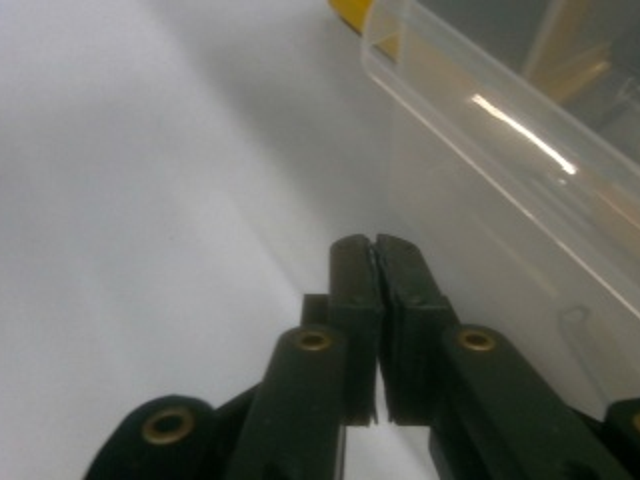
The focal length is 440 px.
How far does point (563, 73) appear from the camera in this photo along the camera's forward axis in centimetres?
17.5

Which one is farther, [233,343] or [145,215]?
[145,215]

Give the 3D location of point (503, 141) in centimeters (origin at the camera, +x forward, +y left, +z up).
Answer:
(8.4, -3.6, 1.9)

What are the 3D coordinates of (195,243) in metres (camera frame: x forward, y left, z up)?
(0.185, 0.053, -0.001)

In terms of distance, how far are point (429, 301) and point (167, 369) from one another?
0.389 feet

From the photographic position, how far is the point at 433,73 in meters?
0.090

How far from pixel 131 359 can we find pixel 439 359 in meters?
0.132

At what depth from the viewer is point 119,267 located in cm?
18.1

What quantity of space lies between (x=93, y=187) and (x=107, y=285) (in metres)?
0.052

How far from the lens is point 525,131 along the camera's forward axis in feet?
0.263

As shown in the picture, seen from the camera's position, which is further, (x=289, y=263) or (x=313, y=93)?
(x=313, y=93)

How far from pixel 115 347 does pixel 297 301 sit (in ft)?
0.230

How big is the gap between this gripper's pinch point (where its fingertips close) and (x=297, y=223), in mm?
80

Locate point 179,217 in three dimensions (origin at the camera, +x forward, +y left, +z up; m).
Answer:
(0.192, 0.062, 0.010)

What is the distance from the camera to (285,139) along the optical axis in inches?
8.33

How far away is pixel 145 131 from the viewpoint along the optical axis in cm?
21.7

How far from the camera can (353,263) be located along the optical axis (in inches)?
3.62

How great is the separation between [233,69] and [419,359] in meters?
0.209

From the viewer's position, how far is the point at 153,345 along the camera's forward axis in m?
0.164

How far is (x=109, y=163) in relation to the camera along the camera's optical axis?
0.208 m

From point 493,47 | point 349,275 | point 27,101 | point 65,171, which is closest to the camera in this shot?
point 349,275

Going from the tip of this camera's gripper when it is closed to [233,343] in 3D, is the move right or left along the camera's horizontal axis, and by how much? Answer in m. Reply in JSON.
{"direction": "left", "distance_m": 0.044}

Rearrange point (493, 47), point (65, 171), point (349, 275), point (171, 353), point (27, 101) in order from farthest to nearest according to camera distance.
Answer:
point (27, 101)
point (65, 171)
point (493, 47)
point (171, 353)
point (349, 275)

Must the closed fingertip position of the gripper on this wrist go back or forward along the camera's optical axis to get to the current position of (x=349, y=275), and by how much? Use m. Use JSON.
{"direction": "back", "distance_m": 0.025}

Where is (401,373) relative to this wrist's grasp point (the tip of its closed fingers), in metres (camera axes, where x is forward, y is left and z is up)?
(-0.038, -0.002, -0.016)

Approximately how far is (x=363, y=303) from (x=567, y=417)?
3.5 centimetres

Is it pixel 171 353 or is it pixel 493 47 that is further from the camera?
pixel 493 47
